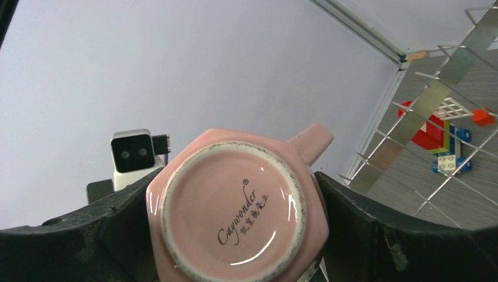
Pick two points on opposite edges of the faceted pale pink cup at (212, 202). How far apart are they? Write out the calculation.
True size ≈ 6.5 cm
Endpoints: (147, 202), (323, 202)
Size in the image = 323 − 147 = 176 px
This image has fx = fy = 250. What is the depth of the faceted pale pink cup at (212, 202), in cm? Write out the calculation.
Distance from the camera = focal length × true size / size in the image = 250 × 6.5 / 176 = 9.2 cm
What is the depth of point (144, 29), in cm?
62.1
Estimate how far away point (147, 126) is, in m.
0.672
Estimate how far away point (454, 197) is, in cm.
50.6
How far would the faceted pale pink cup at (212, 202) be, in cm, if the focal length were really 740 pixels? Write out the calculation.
Distance from the camera = focal length × true size / size in the image = 740 × 6.5 / 176 = 27.3 cm
